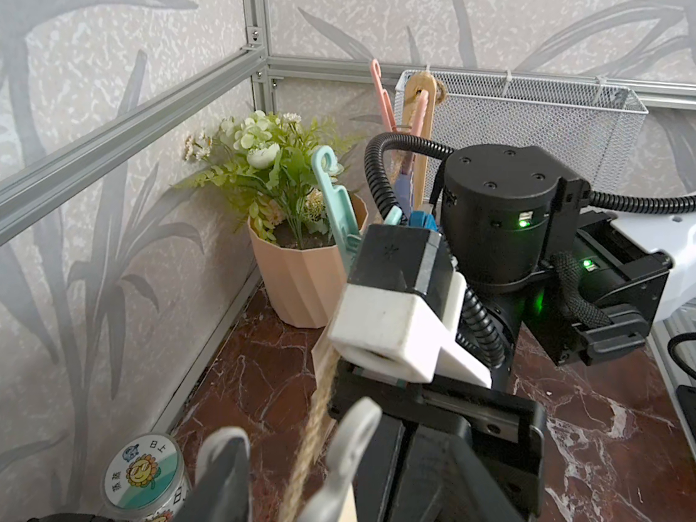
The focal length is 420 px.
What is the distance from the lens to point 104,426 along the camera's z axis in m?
0.550

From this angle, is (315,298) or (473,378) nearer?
(473,378)

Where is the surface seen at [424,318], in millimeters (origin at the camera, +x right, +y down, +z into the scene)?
(26, 18, 145)

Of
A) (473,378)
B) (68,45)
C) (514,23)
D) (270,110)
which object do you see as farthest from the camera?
(270,110)

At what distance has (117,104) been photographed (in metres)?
0.472

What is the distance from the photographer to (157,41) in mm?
511

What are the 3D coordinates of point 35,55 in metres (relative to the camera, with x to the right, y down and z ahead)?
(-0.286, -0.176, 0.367)

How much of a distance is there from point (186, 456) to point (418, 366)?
0.553 meters

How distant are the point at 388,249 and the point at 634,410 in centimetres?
67.9

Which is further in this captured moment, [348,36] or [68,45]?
[348,36]

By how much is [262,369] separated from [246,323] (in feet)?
0.323

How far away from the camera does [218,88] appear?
1.946ft

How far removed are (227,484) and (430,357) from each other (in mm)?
85

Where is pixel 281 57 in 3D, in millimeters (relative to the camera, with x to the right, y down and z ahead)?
(-121, -346, 732)

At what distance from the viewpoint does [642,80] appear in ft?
2.070

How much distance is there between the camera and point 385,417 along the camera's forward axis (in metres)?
0.197

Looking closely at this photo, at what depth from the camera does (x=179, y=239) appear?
0.634 metres

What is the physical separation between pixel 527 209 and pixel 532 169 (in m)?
0.028

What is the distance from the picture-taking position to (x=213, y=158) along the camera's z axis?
0.640 metres

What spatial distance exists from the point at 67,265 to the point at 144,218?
119 mm

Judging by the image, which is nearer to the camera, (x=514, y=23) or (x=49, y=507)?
(x=49, y=507)

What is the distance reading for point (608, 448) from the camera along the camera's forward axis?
61.1cm

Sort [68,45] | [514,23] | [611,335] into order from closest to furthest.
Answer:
1. [611,335]
2. [68,45]
3. [514,23]
